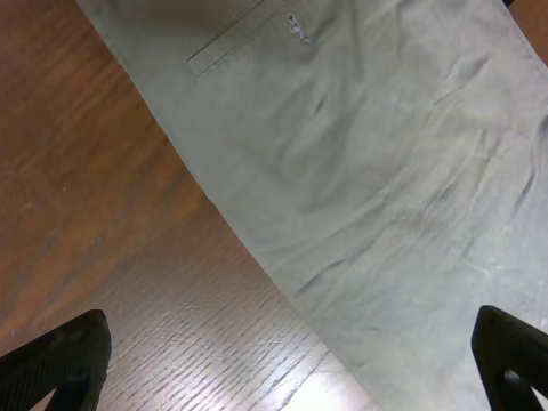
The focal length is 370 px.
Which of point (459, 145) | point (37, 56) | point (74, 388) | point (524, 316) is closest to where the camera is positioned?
point (74, 388)

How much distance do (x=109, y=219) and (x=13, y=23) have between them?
0.133m

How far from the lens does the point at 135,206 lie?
25.4 cm

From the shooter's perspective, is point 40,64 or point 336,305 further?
point 336,305

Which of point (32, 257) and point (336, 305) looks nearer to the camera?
point (32, 257)

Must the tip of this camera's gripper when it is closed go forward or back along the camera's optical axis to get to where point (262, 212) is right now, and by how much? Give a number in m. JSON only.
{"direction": "forward", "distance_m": 0.157}

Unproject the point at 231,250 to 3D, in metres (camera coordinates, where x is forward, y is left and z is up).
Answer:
(0.268, 0.030, -0.032)

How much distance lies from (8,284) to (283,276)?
181 millimetres

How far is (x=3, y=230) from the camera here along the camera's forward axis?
0.790ft

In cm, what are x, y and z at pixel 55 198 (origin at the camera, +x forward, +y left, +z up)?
(24.5, 14.2, 0.5)

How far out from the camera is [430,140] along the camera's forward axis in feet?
0.860

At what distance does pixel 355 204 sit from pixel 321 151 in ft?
0.155

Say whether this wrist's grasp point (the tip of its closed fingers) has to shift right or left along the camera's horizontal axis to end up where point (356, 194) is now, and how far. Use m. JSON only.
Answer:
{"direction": "right", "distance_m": 0.054}

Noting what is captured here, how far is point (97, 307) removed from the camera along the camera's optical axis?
0.838ft

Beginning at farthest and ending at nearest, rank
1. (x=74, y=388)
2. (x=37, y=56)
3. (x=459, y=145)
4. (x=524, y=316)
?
(x=524, y=316)
(x=459, y=145)
(x=37, y=56)
(x=74, y=388)

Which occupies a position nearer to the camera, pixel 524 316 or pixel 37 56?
pixel 37 56

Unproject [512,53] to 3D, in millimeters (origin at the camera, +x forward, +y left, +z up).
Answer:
(267, -178, 114)

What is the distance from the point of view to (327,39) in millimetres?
228

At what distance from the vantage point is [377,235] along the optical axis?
26.9 cm

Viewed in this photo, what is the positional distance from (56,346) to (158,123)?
0.635 ft

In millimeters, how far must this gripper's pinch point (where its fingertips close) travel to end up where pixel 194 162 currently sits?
167

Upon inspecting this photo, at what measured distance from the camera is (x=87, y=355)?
91 mm

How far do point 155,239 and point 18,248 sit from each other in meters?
0.085

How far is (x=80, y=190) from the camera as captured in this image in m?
0.247

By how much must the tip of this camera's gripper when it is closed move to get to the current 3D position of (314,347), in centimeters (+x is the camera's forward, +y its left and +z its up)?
(19.1, -2.8, -7.6)

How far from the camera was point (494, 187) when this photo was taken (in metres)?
0.287

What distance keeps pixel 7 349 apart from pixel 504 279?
376 millimetres
